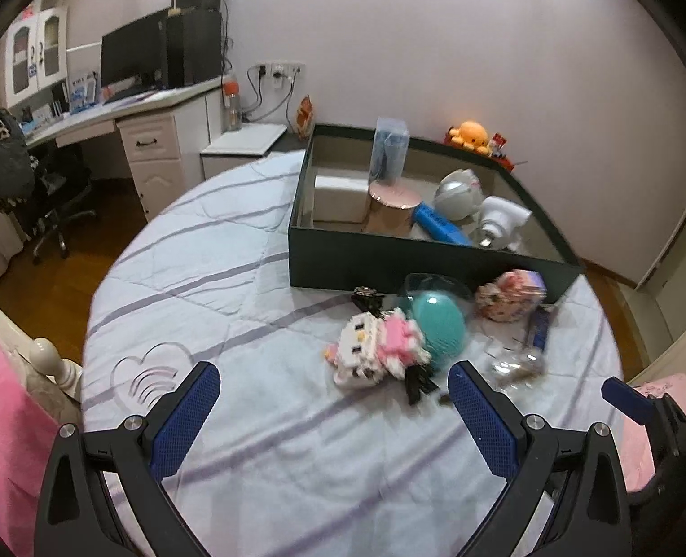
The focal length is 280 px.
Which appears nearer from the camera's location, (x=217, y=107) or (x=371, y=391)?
(x=371, y=391)

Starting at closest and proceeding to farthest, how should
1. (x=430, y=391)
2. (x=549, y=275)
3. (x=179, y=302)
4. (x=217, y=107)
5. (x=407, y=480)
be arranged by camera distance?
1. (x=407, y=480)
2. (x=430, y=391)
3. (x=179, y=302)
4. (x=549, y=275)
5. (x=217, y=107)

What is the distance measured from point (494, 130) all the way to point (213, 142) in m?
1.38

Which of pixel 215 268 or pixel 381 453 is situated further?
pixel 215 268

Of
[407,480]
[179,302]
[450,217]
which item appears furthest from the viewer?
[450,217]

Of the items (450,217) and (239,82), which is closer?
(450,217)

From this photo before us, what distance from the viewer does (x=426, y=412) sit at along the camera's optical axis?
14.9cm

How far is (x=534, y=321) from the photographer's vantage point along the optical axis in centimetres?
19.5

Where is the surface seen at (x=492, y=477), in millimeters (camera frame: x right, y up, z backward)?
(94, -122, -119)

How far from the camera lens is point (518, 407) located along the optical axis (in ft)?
0.50

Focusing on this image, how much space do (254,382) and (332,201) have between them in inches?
6.54

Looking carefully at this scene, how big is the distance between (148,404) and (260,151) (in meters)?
1.08

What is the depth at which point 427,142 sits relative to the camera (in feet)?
1.10

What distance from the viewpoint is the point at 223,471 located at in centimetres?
10.8

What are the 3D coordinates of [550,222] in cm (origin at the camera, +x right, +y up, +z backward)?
(23.6, 6.4, -24.4)

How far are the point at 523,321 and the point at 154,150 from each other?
1.19 meters

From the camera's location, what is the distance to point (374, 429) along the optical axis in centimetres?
13.9

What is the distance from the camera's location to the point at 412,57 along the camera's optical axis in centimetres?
93.4

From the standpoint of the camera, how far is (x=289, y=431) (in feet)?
0.43

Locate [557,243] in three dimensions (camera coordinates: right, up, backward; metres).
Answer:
(0.235, 0.040, -0.234)

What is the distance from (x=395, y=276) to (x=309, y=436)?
0.400 feet

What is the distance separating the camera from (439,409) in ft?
0.50

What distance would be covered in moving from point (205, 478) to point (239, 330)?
9.7cm
